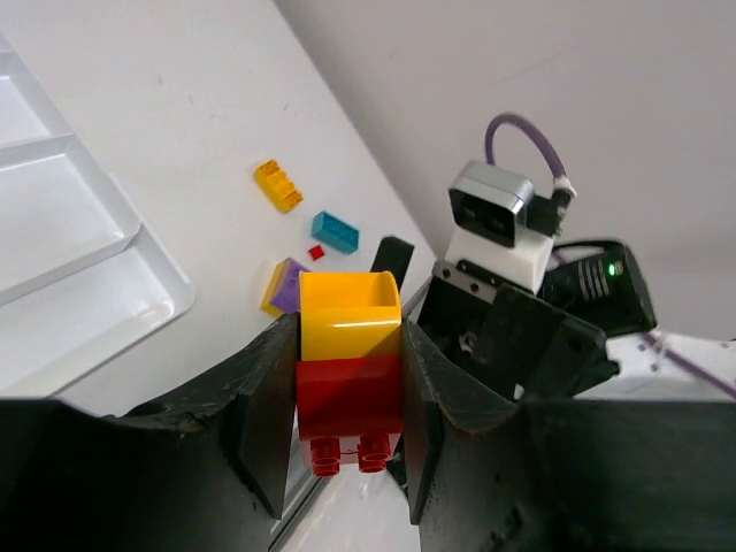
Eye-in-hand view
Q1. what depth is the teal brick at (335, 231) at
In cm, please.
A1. It's roughly 58.9 cm from the lens.

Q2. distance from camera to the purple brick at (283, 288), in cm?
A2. Depth: 47.9 cm.

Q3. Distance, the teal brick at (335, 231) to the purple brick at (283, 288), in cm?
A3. Best guess: 13.9 cm.

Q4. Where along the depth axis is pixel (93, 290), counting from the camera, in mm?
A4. Estimated at 381 mm.

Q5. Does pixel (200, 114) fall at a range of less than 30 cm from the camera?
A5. no

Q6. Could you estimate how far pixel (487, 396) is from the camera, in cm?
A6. That's 8.5 cm.

